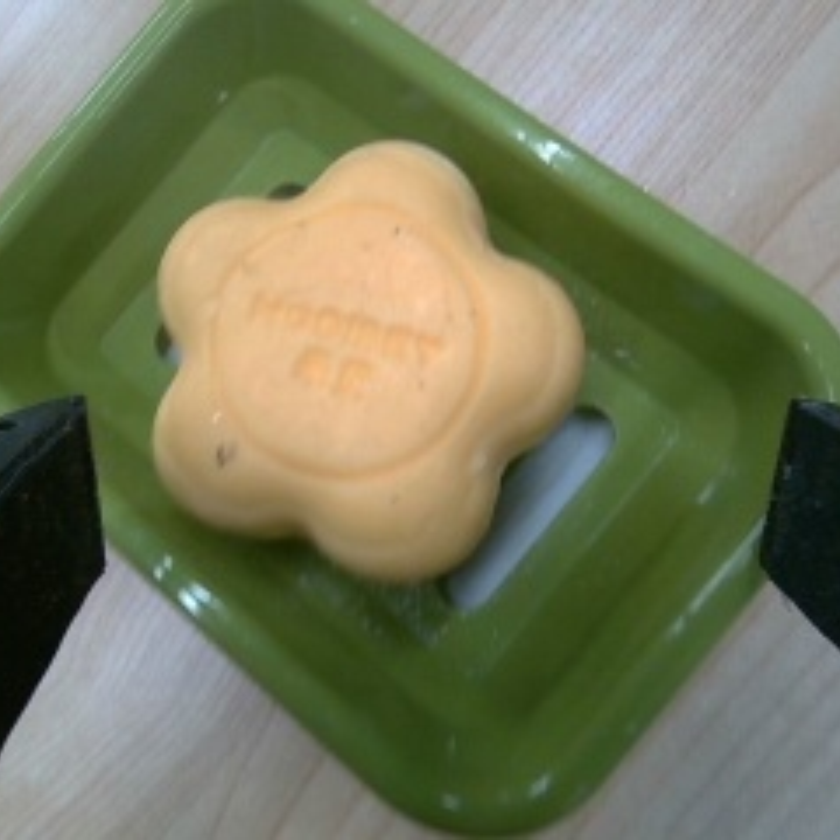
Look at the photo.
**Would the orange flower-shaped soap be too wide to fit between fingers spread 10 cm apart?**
No

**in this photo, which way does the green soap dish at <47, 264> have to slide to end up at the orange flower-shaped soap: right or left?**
Right

